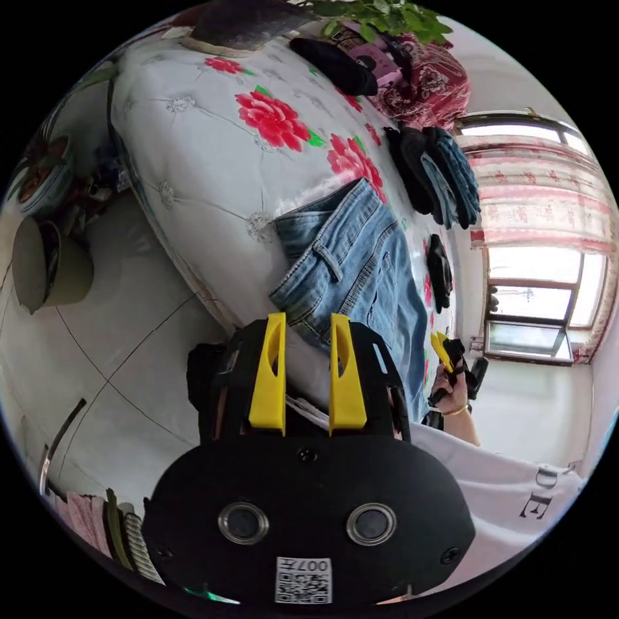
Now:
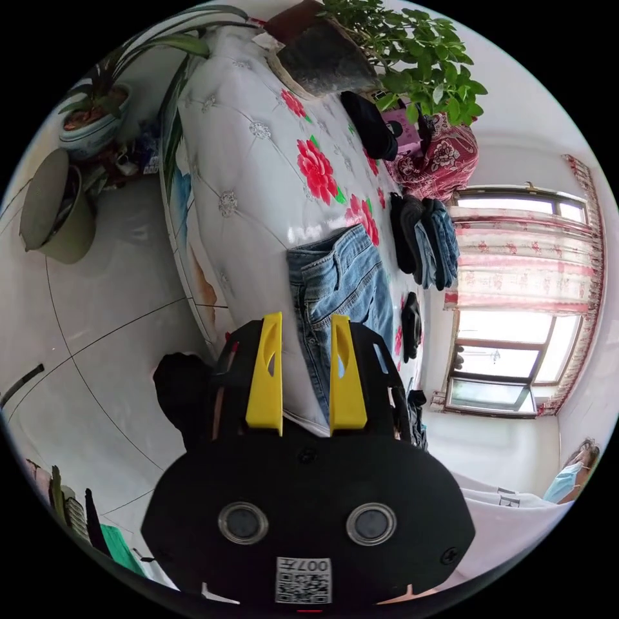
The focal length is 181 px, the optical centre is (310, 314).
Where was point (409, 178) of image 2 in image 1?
[401, 110]
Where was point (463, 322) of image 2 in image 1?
[494, 260]
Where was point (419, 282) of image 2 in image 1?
[440, 221]
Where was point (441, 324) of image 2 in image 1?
[471, 265]
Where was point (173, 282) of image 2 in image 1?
[182, 282]
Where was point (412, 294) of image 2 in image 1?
[435, 236]
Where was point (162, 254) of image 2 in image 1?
[164, 258]
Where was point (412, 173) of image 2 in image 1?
[402, 104]
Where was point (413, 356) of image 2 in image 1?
[446, 305]
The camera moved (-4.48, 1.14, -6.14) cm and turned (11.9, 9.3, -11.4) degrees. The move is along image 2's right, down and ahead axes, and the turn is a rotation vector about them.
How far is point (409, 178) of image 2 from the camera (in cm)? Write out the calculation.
Same point in image 1: (401, 110)
Lens distortion: too large to triangulate
Depth ~ 78.3 cm
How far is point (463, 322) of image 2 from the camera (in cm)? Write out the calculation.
Same point in image 1: (494, 260)
Lens distortion: too large to triangulate
Depth ~ 202.1 cm
